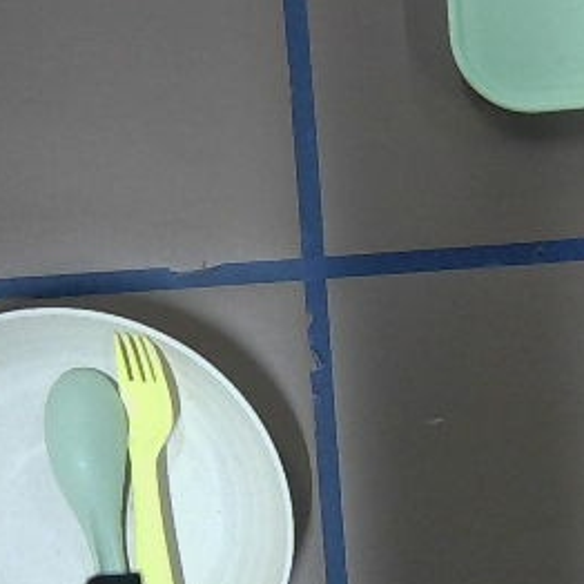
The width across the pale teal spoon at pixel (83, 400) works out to 0.03m.
